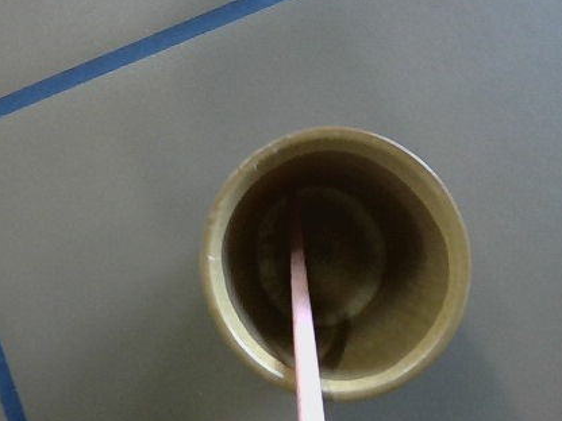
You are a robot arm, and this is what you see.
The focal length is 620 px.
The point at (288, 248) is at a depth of 280 mm.
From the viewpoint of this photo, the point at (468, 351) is 313 mm away.
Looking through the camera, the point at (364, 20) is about 325 mm away.
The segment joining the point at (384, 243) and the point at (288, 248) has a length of 42 mm.
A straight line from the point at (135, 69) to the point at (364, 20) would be 123 mm long.
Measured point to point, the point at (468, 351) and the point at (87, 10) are 266 mm apart.
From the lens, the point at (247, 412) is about 316 mm away.
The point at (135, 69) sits 328 mm from the camera.
